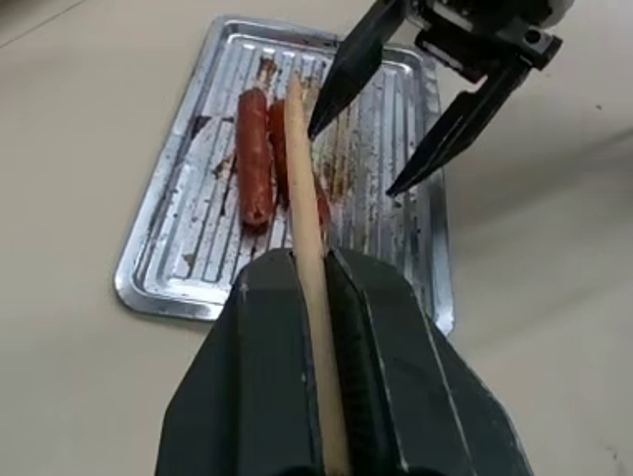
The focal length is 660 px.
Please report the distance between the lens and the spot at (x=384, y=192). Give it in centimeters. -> 33.2 centimeters.
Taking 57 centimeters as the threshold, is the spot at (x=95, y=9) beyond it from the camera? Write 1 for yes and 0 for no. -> 0
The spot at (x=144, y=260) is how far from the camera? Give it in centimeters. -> 27.5 centimeters.
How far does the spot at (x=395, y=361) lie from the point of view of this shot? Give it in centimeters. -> 6.9 centimeters.
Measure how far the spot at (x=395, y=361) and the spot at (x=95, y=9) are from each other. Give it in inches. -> 15.7 inches.
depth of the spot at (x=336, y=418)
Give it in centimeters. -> 7.2 centimeters.
